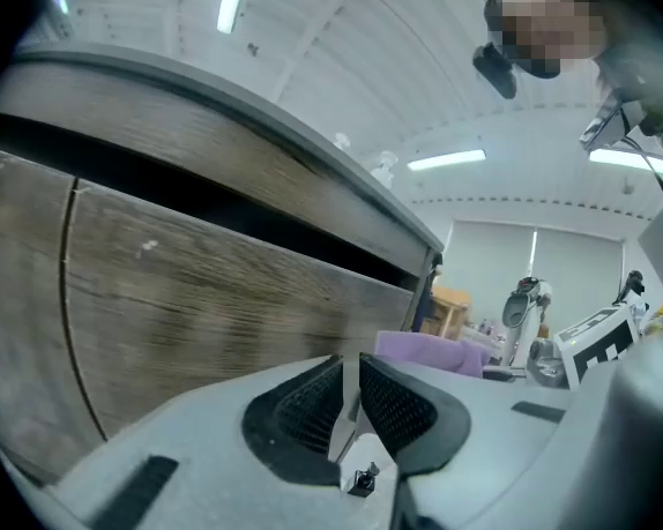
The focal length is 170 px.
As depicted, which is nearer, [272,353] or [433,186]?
[272,353]

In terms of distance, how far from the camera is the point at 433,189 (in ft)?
10.761

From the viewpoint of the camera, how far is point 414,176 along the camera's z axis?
3121mm

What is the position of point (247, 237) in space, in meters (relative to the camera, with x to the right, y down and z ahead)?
(-0.061, -0.020, 0.121)

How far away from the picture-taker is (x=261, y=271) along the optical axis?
13.1 centimetres

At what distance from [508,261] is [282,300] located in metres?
3.929

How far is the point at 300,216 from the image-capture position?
135mm

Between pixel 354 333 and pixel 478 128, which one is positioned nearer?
pixel 354 333

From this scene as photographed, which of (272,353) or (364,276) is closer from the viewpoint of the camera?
(272,353)

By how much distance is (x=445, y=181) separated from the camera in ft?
9.273

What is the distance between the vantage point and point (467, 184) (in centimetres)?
255.7

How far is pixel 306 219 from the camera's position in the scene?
0.138 meters

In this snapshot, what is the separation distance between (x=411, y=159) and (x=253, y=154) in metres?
3.462

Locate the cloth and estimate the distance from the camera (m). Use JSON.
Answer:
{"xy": [434, 350], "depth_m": 0.130}

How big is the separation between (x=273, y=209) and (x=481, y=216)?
4.200m

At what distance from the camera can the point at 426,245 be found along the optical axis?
23.7 centimetres

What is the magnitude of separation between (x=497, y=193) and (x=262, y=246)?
158.53 inches

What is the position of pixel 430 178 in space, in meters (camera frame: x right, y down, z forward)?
(1.928, -1.747, 2.956)
